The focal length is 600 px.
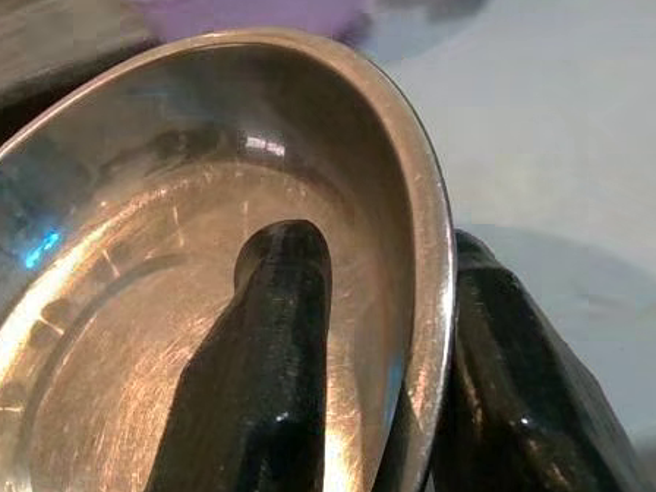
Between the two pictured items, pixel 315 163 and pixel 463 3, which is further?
pixel 463 3

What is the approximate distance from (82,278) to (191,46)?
78mm

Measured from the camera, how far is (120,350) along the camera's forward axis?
0.158m

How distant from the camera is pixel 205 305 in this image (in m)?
0.151

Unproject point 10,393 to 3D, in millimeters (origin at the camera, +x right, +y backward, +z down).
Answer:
(-90, -167, 42)

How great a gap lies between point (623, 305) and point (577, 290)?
12 millimetres

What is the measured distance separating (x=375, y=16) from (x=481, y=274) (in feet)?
0.994

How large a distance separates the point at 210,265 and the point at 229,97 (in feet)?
0.150

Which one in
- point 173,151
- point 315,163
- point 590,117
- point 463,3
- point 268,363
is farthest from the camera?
point 463,3

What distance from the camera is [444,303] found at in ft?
0.232

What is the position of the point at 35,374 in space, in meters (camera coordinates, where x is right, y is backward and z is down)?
(-0.084, -0.168, 0.037)

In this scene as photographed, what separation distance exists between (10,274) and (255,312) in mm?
141

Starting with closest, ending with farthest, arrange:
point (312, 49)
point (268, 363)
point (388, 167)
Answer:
point (268, 363), point (388, 167), point (312, 49)

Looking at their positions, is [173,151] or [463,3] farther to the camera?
[463,3]

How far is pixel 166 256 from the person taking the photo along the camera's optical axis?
0.168 meters

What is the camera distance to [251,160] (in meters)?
0.164

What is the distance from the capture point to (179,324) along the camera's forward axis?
152 mm

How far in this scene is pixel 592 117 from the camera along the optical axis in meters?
0.211

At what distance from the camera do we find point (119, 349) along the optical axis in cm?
15.8

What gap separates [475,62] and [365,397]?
0.665ft

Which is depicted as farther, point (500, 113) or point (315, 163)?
point (500, 113)

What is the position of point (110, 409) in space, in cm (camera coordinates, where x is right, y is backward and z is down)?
(-5.5, -14.8, 4.1)

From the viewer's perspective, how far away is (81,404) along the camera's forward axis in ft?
0.505
